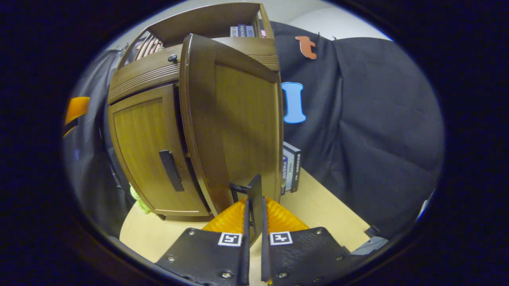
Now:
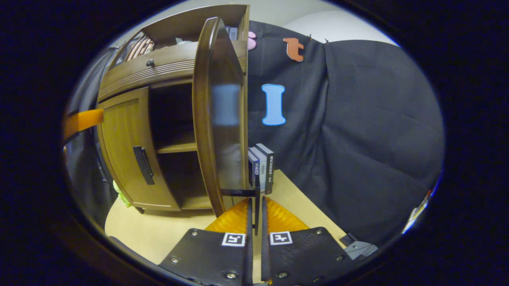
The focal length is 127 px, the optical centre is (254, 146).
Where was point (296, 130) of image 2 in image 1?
[316, 127]
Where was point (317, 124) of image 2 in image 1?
[335, 120]
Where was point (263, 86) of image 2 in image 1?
[282, 84]
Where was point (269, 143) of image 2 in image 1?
[291, 141]
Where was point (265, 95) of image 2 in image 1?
[285, 93]
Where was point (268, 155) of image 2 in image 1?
[295, 153]
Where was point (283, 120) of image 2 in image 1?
[303, 118]
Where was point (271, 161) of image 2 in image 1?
[298, 159]
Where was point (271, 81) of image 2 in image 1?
[290, 79]
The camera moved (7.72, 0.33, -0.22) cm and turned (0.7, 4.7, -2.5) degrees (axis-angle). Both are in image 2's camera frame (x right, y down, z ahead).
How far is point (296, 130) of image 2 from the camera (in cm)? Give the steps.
Same point in image 1: (316, 127)
Lens distortion: too large to triangulate
Estimated depth ≈ 83.1 cm
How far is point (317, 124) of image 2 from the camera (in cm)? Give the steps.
Same point in image 1: (335, 120)
Lens distortion: too large to triangulate
Estimated depth ≈ 84.1 cm
